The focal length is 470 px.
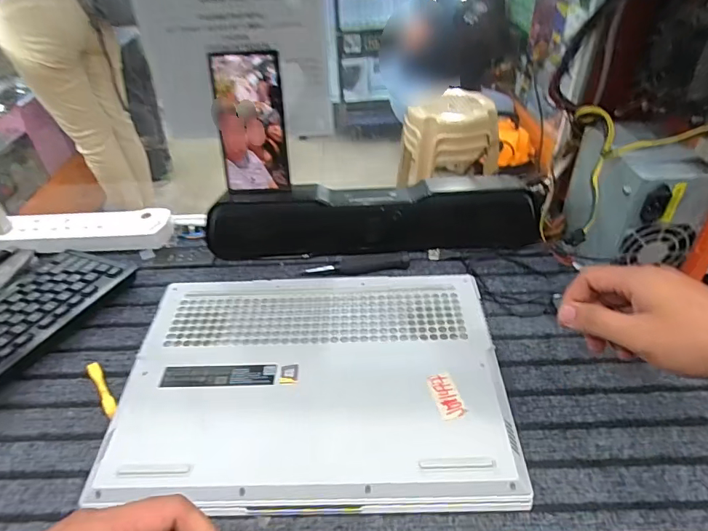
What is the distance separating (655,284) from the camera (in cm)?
32.2

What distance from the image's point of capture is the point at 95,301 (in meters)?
0.55

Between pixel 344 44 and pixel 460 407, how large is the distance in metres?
2.35

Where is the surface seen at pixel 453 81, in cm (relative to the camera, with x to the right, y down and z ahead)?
(53.0, -98.0, 248.6)

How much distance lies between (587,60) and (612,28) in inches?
1.55

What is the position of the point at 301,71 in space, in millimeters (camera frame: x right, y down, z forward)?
(-63, -233, 562)

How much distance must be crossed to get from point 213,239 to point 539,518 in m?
0.47

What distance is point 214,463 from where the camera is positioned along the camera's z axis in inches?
15.14

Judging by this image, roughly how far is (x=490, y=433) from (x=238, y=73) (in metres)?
0.47

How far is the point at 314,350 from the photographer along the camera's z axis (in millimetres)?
468

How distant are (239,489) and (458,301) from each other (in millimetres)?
286

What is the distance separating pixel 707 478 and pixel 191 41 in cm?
67.0

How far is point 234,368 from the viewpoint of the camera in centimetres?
45.4

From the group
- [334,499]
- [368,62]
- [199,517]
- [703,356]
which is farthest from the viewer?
[368,62]

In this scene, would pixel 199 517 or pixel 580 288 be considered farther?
pixel 580 288

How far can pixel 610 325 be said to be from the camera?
337 millimetres

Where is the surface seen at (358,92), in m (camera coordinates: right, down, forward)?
(0.023, -0.922, 2.486)

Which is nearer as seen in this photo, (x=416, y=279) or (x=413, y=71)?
(x=416, y=279)

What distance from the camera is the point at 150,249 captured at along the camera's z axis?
644 mm

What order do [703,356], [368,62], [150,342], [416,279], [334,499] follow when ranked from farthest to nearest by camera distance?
1. [368,62]
2. [416,279]
3. [150,342]
4. [334,499]
5. [703,356]

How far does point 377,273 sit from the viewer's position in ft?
1.95

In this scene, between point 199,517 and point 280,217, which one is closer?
point 199,517

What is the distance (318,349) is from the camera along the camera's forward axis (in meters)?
0.47
